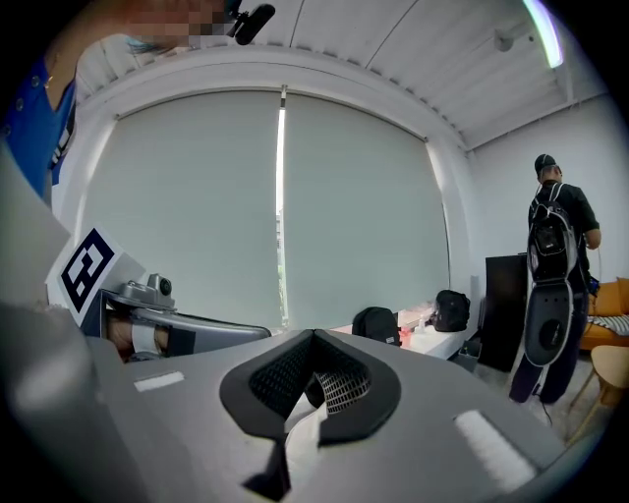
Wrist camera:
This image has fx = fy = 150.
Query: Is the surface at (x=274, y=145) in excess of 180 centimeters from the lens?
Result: no
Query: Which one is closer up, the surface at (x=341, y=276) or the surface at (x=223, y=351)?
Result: the surface at (x=223, y=351)
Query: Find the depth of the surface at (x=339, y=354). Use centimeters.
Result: 7.6 centimeters
